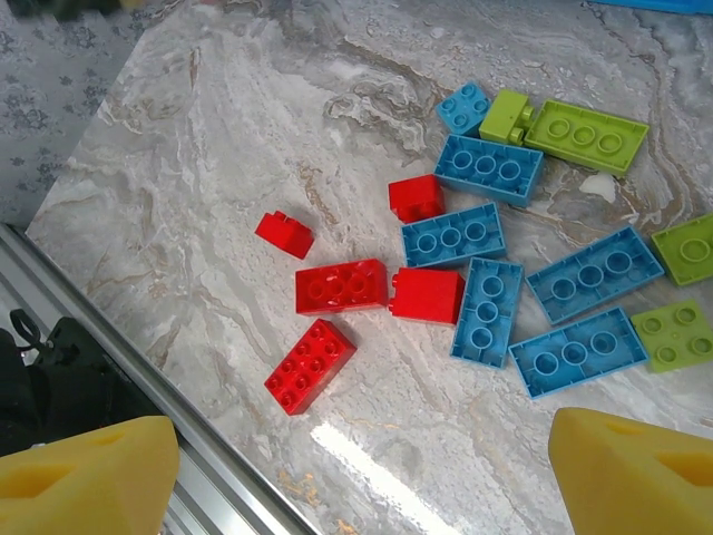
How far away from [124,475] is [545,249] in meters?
0.26

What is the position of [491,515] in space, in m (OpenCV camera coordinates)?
(0.079, 0.146, 0.255)

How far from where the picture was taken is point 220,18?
1.504 ft

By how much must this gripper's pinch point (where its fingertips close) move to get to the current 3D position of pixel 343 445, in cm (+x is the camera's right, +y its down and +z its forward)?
(-1.1, 8.7, 20.7)

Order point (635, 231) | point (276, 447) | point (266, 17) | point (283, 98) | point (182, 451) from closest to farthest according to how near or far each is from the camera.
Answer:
1. point (635, 231)
2. point (276, 447)
3. point (182, 451)
4. point (283, 98)
5. point (266, 17)

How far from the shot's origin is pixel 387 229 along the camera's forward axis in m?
0.33

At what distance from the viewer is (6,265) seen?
0.51 metres

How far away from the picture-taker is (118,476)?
0.07 meters

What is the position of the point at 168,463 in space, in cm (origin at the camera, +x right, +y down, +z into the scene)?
(-4.0, 4.1, 9.1)

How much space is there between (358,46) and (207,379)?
311 millimetres

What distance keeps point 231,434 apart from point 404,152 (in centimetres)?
25.7

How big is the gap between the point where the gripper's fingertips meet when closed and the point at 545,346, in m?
0.19

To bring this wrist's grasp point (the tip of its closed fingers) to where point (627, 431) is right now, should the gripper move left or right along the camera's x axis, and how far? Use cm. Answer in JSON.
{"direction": "right", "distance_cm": 4.7}

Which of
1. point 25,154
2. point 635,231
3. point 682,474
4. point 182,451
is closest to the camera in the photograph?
point 682,474

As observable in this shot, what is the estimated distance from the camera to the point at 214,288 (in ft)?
1.24

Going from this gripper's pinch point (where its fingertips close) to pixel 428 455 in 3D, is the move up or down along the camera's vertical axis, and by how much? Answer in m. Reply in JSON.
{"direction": "down", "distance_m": 0.084}

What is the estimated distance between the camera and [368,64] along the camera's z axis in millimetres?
367

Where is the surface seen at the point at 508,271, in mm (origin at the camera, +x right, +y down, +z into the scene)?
(92, 2, 265)

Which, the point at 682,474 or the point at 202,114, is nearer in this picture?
the point at 682,474

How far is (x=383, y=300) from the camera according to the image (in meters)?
0.30

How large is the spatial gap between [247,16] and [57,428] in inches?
16.34

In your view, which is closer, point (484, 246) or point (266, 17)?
point (484, 246)

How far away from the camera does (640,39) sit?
11.16 inches

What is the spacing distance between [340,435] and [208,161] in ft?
0.92

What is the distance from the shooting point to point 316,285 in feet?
1.03

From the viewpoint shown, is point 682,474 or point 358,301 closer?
point 682,474

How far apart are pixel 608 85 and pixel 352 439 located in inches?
11.55
